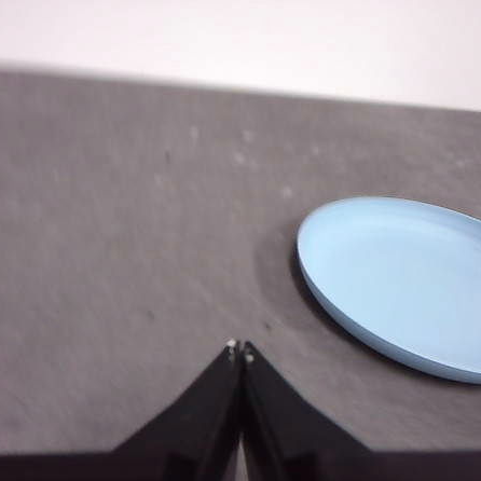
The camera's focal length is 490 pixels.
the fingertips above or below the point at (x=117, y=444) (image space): Above.
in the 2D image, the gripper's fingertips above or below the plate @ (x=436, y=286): Below.
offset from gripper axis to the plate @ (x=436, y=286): 14.6 cm right; 7.5 cm down.
